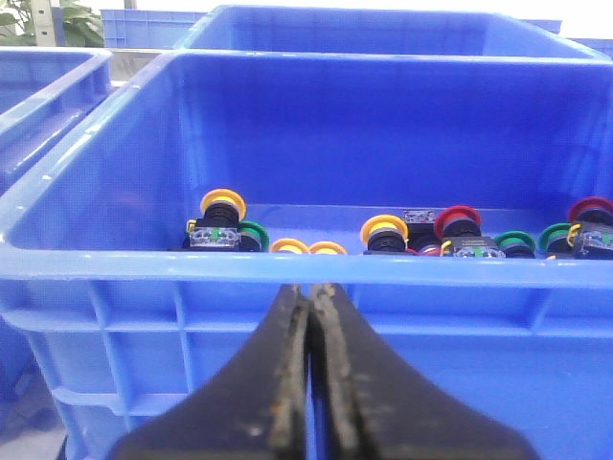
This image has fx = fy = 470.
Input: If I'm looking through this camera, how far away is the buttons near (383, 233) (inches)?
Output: 15 in.
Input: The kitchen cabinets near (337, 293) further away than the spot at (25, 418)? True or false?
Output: Not found.
